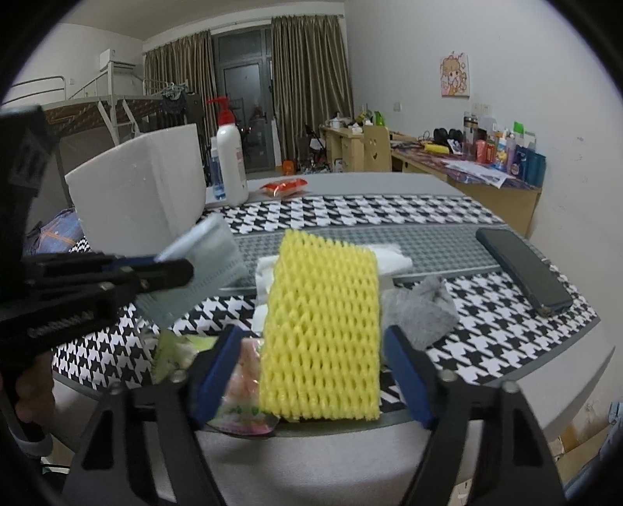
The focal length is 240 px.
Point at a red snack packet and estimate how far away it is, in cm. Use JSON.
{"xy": [282, 188], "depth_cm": 39.8}
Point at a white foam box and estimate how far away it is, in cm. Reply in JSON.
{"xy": [137, 195], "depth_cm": 22.1}
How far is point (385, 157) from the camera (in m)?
0.98
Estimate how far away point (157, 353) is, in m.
0.12
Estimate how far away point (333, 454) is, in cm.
9.9
